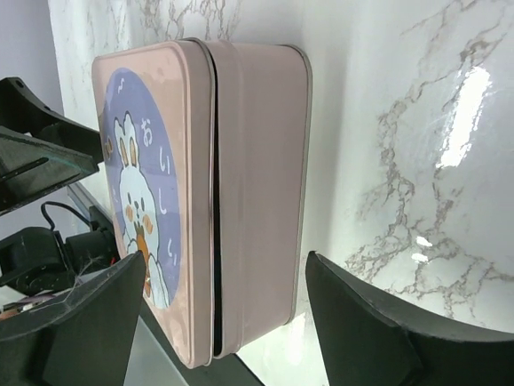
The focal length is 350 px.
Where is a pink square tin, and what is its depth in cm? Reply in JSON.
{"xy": [205, 119], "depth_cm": 15.0}
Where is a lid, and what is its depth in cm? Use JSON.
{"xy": [154, 92], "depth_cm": 17.3}
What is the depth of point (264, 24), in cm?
19.7
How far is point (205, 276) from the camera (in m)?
0.177
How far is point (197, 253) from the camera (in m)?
0.171
